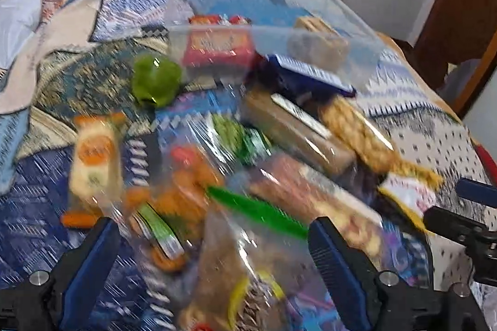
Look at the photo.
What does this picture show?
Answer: A robot gripper is held over a patterned cloth covered with assorted packaged items, a green pepper-like item and a clear plastic container.
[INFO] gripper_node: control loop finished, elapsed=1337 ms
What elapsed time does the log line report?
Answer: The log line reports an elapsed time of 1337 ms.
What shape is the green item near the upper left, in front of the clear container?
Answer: It is roundish and a bit lumpy, like a bell pepper.
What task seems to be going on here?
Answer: The gripper seems to be about to pick up or sort the packaged items.
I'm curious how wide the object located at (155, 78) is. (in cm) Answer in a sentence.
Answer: The span of the object located at (155, 78) from edge to edge is 5.0 cm.
